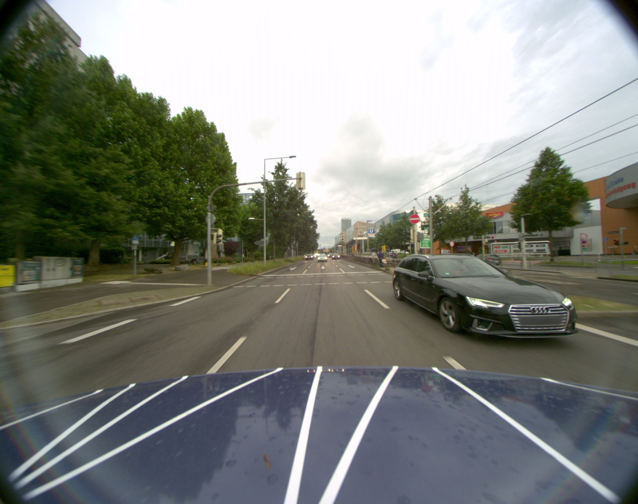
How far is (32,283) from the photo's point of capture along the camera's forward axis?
982 centimetres

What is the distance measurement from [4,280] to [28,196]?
11.7ft

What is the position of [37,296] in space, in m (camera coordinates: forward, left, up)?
(8.92, 11.28, -1.69)

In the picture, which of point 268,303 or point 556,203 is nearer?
point 268,303

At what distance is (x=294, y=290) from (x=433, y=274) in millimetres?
5983

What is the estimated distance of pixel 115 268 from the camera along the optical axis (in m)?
20.1

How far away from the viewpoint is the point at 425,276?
6.91 m

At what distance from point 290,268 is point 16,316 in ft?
63.9

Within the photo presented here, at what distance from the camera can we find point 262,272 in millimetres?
18855

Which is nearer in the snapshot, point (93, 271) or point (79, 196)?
point (79, 196)

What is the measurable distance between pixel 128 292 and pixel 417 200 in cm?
2343

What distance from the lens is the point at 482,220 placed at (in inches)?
1486

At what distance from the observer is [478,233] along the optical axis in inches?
1546

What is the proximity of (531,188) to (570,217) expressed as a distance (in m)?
5.11

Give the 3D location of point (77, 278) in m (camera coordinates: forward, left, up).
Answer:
(11.84, 12.82, -1.27)

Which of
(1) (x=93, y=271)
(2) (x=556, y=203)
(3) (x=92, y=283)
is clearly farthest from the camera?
(2) (x=556, y=203)

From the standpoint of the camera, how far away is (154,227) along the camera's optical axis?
20526 mm

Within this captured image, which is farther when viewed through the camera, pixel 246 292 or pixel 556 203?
pixel 556 203

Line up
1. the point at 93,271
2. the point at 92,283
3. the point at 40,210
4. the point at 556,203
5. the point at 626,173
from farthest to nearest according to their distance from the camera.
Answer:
the point at 626,173, the point at 556,203, the point at 93,271, the point at 92,283, the point at 40,210

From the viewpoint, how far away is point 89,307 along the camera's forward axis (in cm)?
764

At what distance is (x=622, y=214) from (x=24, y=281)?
8562cm

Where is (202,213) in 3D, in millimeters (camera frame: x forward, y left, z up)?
(20325, 10658, 3711)

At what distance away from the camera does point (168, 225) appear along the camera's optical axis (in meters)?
19.5
